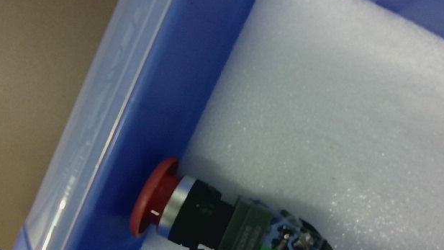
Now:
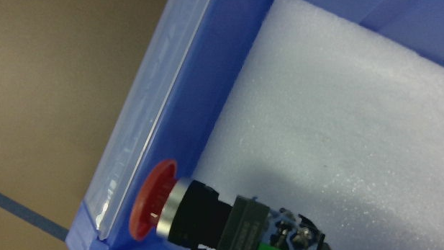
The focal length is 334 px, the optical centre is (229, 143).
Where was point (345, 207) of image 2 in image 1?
[358, 229]
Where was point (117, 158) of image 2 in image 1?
[64, 172]
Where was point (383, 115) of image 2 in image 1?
[404, 116]
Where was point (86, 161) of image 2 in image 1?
[36, 171]
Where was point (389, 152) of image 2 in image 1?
[411, 161]
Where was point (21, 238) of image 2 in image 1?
out of view
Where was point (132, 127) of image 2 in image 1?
[84, 131]
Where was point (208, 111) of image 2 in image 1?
[187, 109]
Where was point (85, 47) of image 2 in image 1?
[34, 30]
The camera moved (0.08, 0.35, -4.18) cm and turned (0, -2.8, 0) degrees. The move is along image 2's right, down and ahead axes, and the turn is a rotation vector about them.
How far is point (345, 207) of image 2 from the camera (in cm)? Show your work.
Same point in image 1: (358, 229)
Lens distortion: small
With the camera's turn undone = (358, 229) rotated by (0, 2.8, 0) degrees = (377, 231)
Shift in x = 377 - 345 = 32 px
Pixels from centre = 377 - 229 = 148 px
Depth = (focal length · move right - pixels from centre · move ahead) / shift = (334 · 0.08 - 148 · (-4.18)) / 32 = (26.72 - (-618.64)) / 32 = 645.36 / 32 = 20.2 cm
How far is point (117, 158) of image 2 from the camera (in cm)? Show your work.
Same point in image 1: (64, 172)
Lens distortion: small
With the camera's turn undone = (64, 172) rotated by (0, 2.8, 0) degrees = (84, 171)
Shift in x = 84 - 117 = -33 px
Pixels from centre = 84 - 229 = -145 px
Depth = (focal length · move right - pixels from centre · move ahead) / shift = (334 · 0.08 - (-145) · (-4.18)) / (-33) = (26.72 - 606.1) / (-33) = -579.38 / (-33) = 17.6 cm
